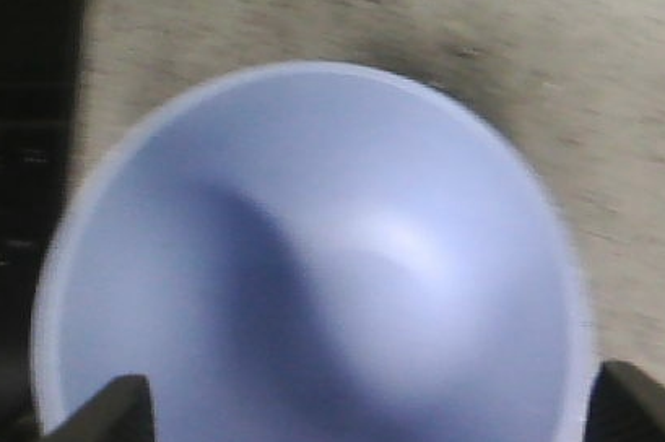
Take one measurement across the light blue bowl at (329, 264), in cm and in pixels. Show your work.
Real span ≈ 15.3 cm
Edges: (34, 339), (589, 339)
Apparent span = 589 − 34 = 555 px
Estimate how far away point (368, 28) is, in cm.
30.9
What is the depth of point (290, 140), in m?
0.253
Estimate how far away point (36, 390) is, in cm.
29.6
